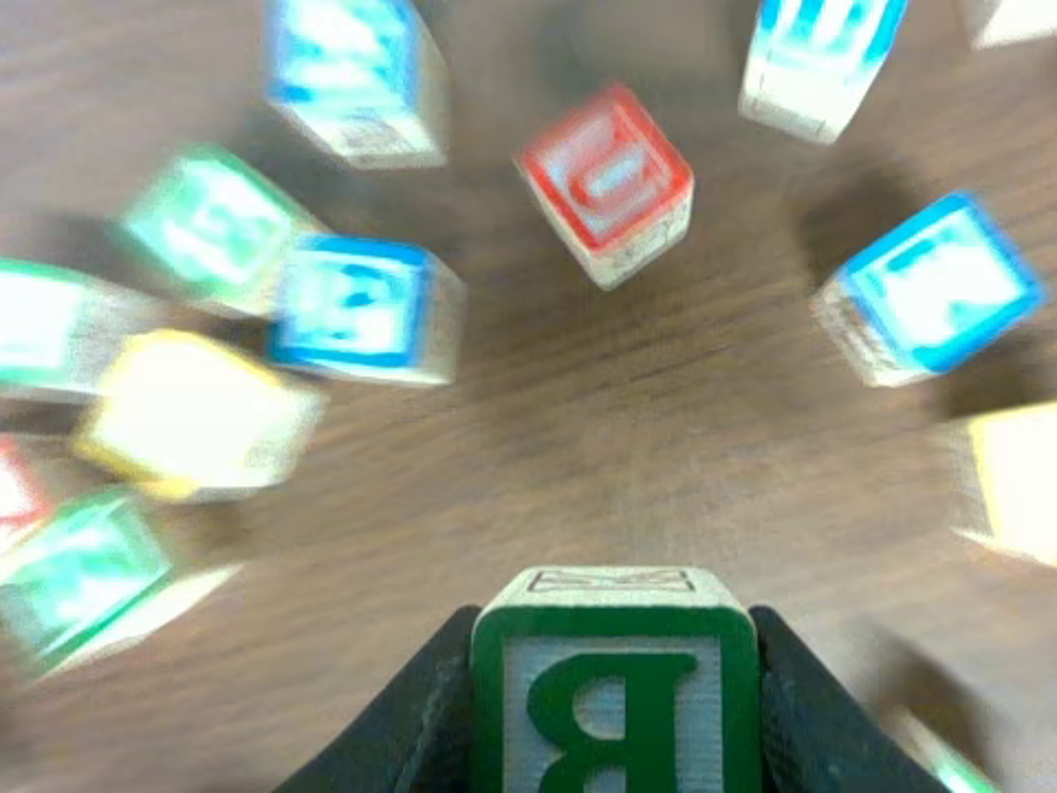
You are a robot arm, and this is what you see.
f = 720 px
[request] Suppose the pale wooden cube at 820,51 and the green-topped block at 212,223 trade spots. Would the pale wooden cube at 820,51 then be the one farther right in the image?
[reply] no
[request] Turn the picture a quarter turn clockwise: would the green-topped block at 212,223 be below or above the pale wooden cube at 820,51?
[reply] above
